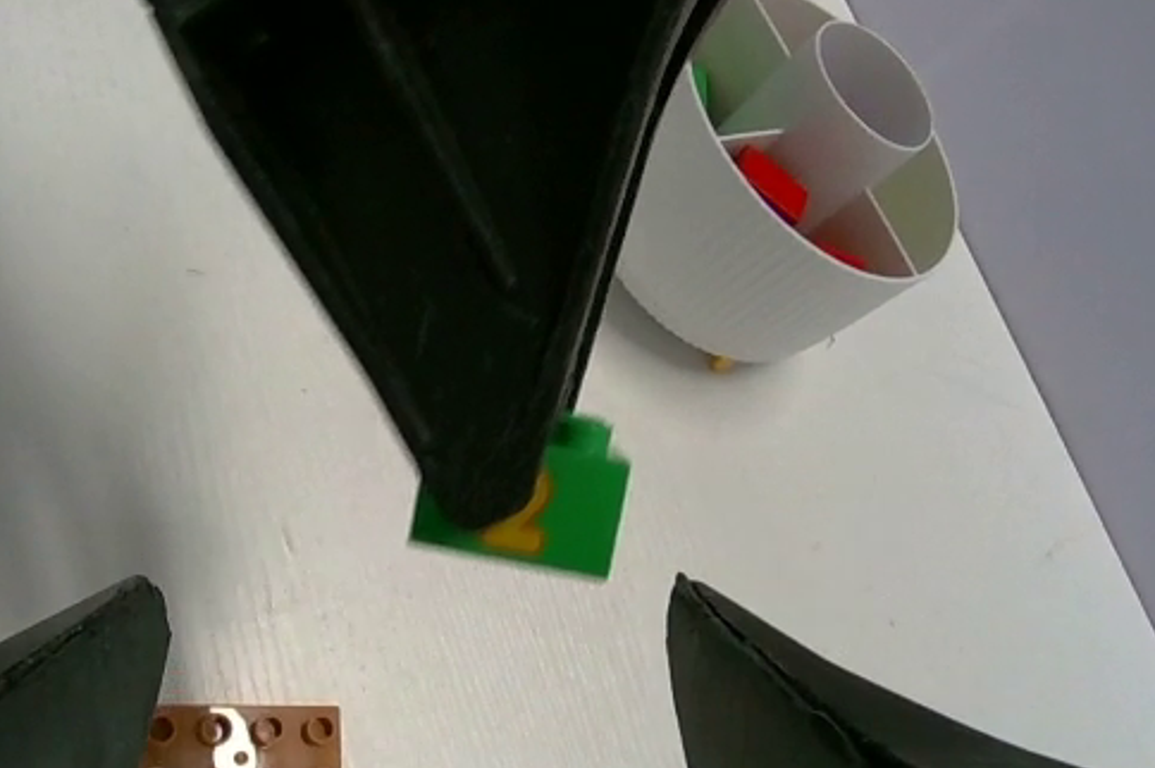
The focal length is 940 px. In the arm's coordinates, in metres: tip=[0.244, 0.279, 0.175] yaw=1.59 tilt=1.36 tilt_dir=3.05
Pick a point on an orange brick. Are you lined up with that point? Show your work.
Orange brick: pixel (244, 762)
Where the gripper would land if it went straight down: (198, 755)
Gap right in the image ≈ 0.014 m
Gap up in the image ≈ 0.000 m
Image right, in the arm's axes = (cos(yaw), sin(yaw)) = (cos(1.59), sin(1.59)) = (-0.019, 1.000)
Image up, in the arm's axes = (-sin(yaw), cos(yaw)) = (-1.000, -0.019)
Move = gap right · image right + gap up · image up = 0.014 · (-0.019, 1.000) + 0.000 · (-1.000, -0.019) = (0.000, 0.014) m
Goal = tip + move = (0.244, 0.279) + (0.000, 0.014) = (0.244, 0.293) m
Distance to move = √(0.000² + 0.014²) = 0.014 m
Lined up (within 0.02 m)? 0.014 < 0.02, so yes
